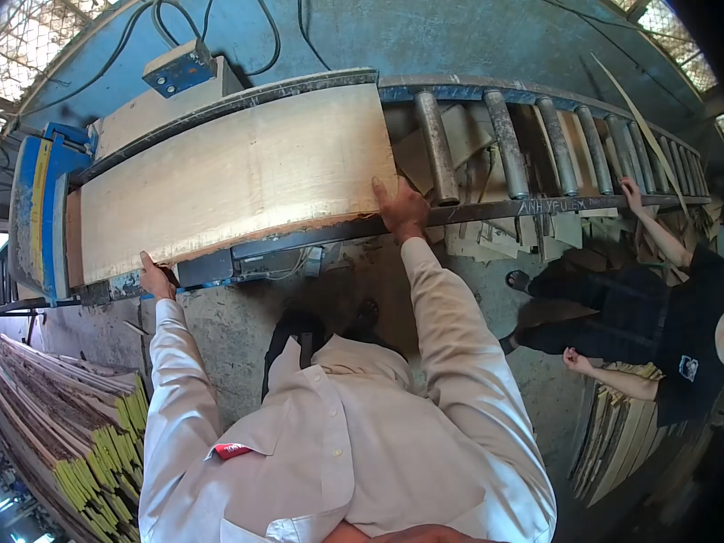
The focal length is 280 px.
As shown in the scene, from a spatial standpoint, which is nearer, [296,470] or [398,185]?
[296,470]

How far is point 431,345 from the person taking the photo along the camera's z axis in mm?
418

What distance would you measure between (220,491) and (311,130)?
0.637 m

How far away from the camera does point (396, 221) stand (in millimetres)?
511

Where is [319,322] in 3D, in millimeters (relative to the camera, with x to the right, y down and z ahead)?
(-210, 255, 1355)

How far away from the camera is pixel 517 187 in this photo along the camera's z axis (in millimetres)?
584

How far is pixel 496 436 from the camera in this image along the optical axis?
24.5 cm

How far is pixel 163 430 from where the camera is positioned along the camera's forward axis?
24.7 cm

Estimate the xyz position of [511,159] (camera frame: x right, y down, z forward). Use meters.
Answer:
(0.377, -0.275, 0.577)

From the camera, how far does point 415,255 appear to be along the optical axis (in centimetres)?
50.9

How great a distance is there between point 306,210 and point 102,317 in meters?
2.117

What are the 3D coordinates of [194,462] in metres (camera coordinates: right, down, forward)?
(-0.185, 0.220, 0.217)

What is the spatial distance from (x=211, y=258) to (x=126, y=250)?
0.915 ft

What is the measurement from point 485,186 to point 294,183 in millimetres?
1051

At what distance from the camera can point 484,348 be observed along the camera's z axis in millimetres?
369

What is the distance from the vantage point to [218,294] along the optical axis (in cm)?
144.0

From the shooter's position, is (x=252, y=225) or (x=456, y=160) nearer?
(x=252, y=225)

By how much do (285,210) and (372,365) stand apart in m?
0.354

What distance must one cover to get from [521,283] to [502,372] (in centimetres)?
133.0

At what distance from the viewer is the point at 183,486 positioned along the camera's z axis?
17.6 centimetres

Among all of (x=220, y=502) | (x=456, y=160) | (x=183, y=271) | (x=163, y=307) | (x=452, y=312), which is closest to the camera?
(x=220, y=502)

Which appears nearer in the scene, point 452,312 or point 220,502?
point 220,502

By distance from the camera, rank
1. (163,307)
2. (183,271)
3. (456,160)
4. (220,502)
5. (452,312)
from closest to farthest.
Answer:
(220,502)
(452,312)
(163,307)
(183,271)
(456,160)
